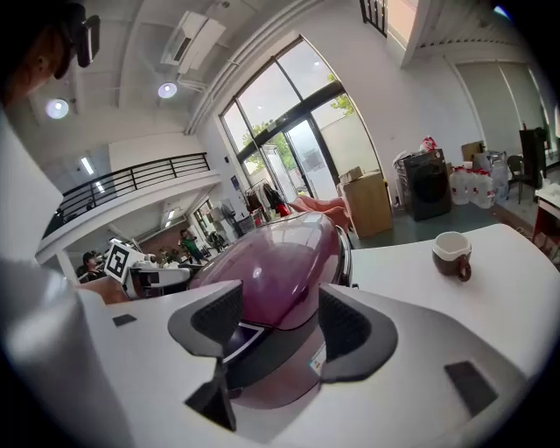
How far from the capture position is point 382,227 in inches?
63.19

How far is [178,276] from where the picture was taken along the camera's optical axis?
0.186 m

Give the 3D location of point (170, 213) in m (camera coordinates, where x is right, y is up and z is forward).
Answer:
(-4.432, 0.231, 4.421)

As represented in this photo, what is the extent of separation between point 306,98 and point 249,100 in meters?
1.816

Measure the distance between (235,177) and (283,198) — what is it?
1.773 m

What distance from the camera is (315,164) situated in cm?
294.2

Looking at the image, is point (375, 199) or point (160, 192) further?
point (160, 192)

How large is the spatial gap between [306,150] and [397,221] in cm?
240.4

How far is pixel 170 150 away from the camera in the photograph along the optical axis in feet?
11.111

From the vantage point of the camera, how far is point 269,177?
3689 millimetres

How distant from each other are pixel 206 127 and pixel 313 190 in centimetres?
440.6

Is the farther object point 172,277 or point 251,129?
point 251,129

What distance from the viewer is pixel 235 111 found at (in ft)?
11.168

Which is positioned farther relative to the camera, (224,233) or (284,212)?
(224,233)

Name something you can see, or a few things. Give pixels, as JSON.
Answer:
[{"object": "cup", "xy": [454, 255]}, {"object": "cooker", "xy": [280, 255]}]

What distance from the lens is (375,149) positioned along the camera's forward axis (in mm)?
2001

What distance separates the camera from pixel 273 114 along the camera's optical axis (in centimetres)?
292.6

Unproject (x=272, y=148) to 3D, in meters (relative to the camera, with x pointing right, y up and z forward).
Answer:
(-0.226, 2.027, 3.535)
